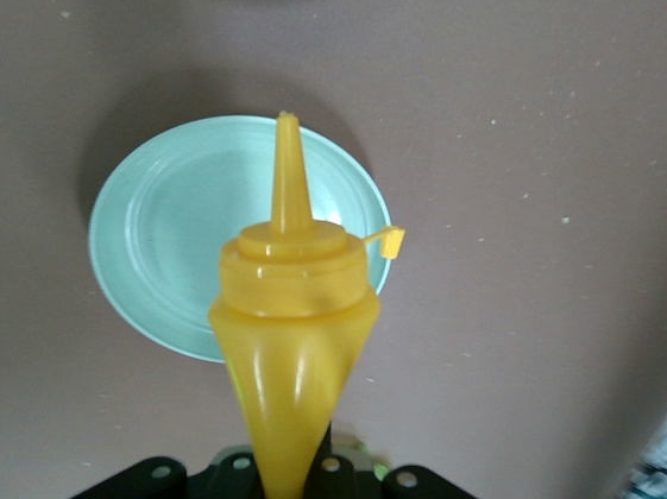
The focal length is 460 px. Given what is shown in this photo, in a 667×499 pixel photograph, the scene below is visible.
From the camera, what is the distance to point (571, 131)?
323mm

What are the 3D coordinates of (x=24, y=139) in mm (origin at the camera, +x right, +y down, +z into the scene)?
(-183, -65, 272)

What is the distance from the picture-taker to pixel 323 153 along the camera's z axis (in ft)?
0.940

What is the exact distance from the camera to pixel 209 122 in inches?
10.08

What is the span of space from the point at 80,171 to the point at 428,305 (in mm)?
281

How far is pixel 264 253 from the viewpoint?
0.105 m

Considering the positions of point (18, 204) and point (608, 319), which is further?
point (608, 319)

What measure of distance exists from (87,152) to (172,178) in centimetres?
5.2

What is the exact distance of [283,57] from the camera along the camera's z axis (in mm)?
268

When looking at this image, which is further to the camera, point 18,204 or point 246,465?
point 18,204

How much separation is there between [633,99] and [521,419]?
36.1 cm

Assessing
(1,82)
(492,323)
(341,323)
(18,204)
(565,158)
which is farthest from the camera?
(492,323)

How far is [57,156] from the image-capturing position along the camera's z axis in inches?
11.03

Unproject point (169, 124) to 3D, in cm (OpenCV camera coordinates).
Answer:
(-9.9, -7.5, 27.9)

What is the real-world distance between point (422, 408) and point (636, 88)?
341 millimetres

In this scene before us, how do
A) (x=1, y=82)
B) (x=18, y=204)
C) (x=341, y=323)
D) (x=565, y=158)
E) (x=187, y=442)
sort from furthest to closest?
(x=187, y=442)
(x=565, y=158)
(x=18, y=204)
(x=1, y=82)
(x=341, y=323)

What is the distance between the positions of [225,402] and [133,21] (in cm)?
32.0

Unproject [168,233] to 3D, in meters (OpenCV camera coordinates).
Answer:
(-0.112, -0.011, 0.313)

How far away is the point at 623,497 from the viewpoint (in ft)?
2.223

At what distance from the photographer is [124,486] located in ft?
0.341

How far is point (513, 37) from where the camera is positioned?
281 mm

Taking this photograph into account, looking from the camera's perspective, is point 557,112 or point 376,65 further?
point 557,112
